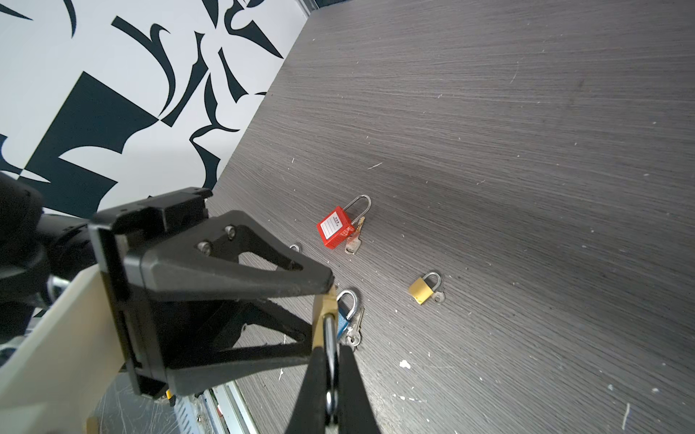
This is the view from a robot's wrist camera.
<question>What's the camera's distance to the red padlock located at (337, 230)?</question>
<answer>13.3 inches</answer>
<question>ok so the spot at (365, 309) and the spot at (444, 420), which one is further away from the camera in this shot</question>
<answer>The spot at (365, 309)</answer>
<question>What's the camera's distance to the spot at (283, 205)?</question>
<answer>17.9 inches</answer>
